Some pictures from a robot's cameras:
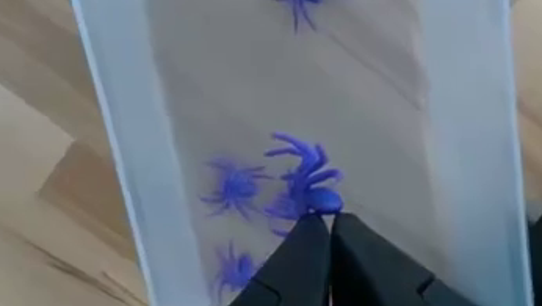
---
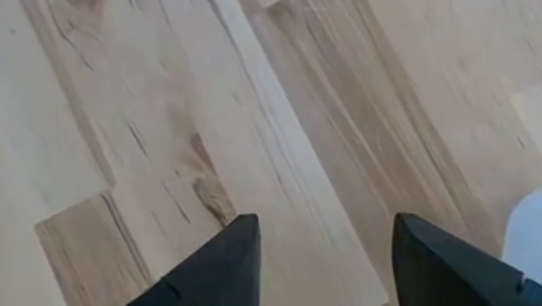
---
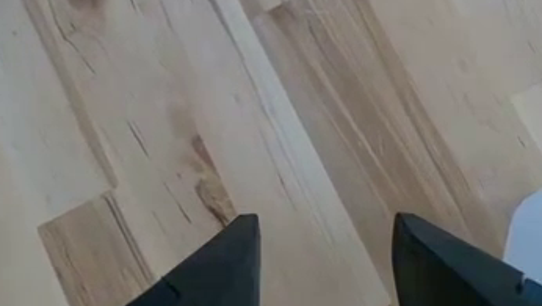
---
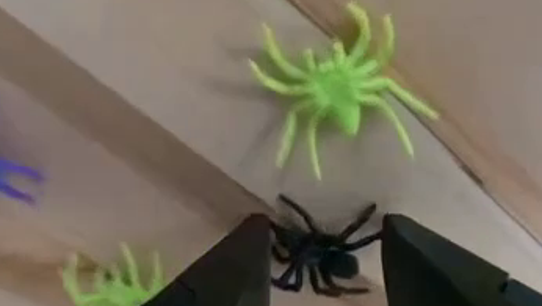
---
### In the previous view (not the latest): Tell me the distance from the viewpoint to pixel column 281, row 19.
23.9cm.

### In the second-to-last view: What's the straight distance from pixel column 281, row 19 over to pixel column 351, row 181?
Around 8.3cm.

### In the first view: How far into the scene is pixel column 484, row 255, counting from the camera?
It's about 23.8cm away.

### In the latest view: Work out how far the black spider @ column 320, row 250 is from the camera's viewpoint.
Close to 11.6cm.

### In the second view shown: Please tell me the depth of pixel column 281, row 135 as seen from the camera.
The depth is 23.3cm.

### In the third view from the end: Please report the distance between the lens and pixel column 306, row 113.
Roughly 23.3cm.

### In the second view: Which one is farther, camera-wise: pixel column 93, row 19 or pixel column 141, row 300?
Pixel column 93, row 19 is more distant.

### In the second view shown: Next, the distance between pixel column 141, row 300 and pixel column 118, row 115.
Just about 18.6cm.

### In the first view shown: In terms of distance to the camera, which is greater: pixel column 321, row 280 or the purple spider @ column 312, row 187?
That would be the purple spider @ column 312, row 187.

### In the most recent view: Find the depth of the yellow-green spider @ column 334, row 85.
Around 9.2cm.

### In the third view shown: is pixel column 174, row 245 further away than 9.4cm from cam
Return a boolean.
true

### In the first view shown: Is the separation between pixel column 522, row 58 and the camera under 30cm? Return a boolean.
true

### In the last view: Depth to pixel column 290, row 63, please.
9.1cm or so.

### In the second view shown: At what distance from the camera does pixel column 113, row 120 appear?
Pixel column 113, row 120 sits about 24.2cm away.

